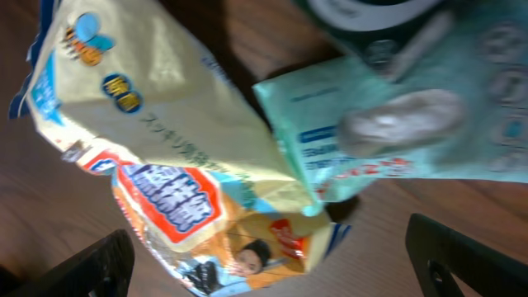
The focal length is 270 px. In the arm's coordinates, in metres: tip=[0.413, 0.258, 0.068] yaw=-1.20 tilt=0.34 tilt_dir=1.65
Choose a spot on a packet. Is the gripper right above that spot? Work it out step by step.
Packet: at (130, 98)
Spot straight below the gripper: (294, 183)
Error right in the picture ≈ -0.068 m
Error up in the picture ≈ 0.045 m
Picture right, in the arm's axes = (cos(yaw), sin(yaw)) = (cos(-1.20), sin(-1.20)) = (0.362, -0.932)
Picture up, in the arm's axes = (-sin(yaw), cos(yaw)) = (0.932, 0.362)
Move = error right * picture right + error up * picture up = -0.068 * (0.362, -0.932) + 0.045 * (0.932, 0.362) = (0.017, 0.080) m
Goal = tip + move = (0.413, 0.258) + (0.017, 0.080) = (0.430, 0.338) m
Distance to move = sqrt(0.017^2 + 0.080^2) = 0.082 m
Lined up (within 0.02 m)? 0.082 >= 0.02, so no
